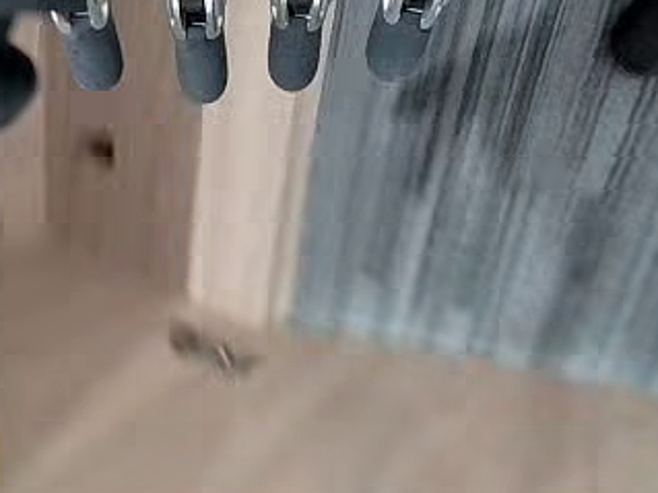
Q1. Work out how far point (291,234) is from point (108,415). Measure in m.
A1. Roughly 0.305 m in a straight line.

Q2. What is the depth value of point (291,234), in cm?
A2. The camera is 73.4 cm from point (291,234).

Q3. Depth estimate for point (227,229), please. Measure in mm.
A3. That's 697 mm.

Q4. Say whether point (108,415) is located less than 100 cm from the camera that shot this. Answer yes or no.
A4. yes

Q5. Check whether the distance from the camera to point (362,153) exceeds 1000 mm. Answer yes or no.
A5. no

